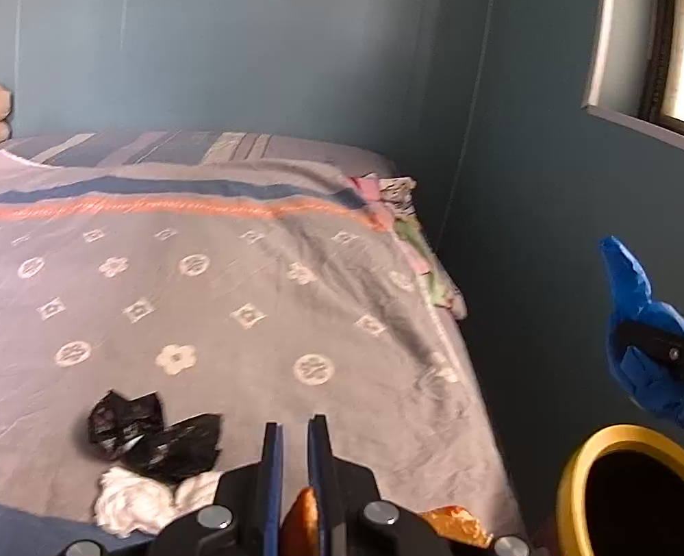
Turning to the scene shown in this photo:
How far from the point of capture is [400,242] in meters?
0.767

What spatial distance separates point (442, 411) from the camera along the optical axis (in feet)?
1.425

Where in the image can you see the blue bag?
(661, 387)

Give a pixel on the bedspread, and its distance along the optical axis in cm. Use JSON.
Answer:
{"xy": [168, 289], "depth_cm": 54.8}

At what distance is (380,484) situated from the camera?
349 mm

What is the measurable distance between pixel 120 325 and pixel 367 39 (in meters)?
1.460

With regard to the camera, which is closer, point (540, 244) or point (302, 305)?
point (302, 305)

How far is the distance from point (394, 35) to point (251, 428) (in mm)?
1574

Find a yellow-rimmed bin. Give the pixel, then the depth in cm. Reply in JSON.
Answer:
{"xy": [576, 515], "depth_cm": 26.0}

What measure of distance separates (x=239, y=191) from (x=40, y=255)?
417 millimetres

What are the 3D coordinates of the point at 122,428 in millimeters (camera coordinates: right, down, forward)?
(-191, 129, 316)

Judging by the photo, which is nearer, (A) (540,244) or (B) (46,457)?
(B) (46,457)

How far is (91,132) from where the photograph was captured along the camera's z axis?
60.47 inches

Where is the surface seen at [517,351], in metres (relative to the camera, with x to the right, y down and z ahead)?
(0.478, 0.185, 1.055)

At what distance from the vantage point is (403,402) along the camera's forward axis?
442mm

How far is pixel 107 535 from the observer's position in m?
0.244

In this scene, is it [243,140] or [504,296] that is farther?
[243,140]

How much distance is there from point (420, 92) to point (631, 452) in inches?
60.21

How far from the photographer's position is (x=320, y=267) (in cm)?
64.5

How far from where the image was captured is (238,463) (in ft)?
1.129
